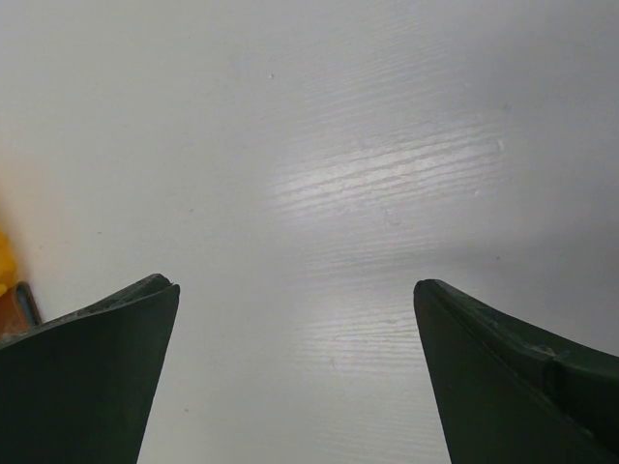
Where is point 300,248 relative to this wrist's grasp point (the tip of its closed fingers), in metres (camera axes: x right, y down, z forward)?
(-0.001, -0.006, 0.130)

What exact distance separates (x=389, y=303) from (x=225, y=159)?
0.494ft

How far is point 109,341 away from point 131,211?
274mm

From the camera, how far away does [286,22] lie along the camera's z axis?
0.873ft

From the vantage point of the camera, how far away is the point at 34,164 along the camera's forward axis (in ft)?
1.30

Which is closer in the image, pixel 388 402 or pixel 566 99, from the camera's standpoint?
pixel 566 99

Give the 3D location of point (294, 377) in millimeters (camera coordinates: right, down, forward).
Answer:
(-11, 102, 293)

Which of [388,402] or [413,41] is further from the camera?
[388,402]

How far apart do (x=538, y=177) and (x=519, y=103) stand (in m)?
0.04

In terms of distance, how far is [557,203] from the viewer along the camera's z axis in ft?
0.70

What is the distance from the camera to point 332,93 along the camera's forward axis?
0.26 m

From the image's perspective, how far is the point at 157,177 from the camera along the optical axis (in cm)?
32.8

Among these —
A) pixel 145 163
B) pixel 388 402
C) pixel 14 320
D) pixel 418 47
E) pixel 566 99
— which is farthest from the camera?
pixel 14 320

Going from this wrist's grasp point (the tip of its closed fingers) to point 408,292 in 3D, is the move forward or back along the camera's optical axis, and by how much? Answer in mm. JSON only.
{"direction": "forward", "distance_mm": 102}

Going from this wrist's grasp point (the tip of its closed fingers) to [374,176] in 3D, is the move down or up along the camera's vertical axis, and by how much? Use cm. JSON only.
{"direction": "up", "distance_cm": 5.1}

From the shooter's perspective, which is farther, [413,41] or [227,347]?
[227,347]

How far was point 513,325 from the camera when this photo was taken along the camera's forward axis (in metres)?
0.10

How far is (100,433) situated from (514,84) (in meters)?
0.23

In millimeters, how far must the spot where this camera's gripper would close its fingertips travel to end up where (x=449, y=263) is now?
124

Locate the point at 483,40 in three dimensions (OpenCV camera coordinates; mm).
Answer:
(91, -101, 219)

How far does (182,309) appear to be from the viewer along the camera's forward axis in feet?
1.09

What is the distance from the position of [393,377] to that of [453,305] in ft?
0.54

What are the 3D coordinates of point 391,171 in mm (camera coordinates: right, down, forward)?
(48, -36, 248)

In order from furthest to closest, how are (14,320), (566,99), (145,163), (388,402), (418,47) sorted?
(14,320)
(145,163)
(388,402)
(418,47)
(566,99)

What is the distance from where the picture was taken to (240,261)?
0.990 feet

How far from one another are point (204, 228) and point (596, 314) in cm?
24.9

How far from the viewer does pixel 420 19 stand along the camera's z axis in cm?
23.2
